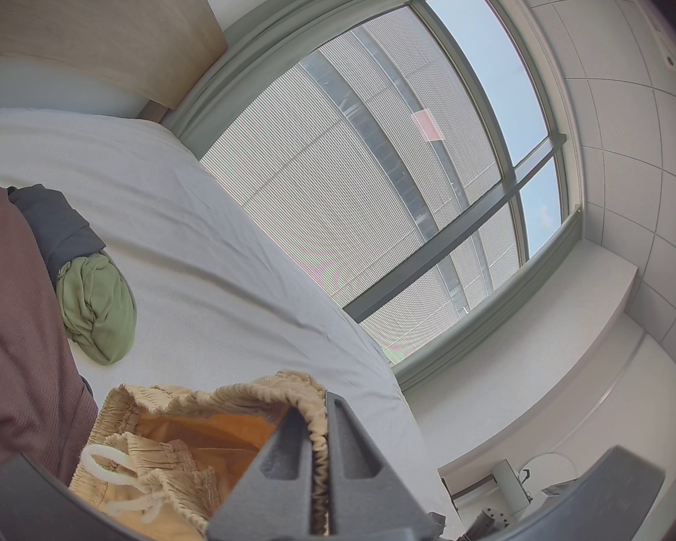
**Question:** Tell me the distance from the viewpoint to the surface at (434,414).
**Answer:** ~65.0 in

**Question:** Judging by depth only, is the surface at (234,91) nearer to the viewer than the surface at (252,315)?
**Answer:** no

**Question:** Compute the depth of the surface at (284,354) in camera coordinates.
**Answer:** ~18.6 in

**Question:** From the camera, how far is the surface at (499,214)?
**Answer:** ~59.1 in

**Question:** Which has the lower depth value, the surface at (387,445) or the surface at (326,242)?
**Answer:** the surface at (387,445)

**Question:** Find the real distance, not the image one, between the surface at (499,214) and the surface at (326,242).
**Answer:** ~55.3 in

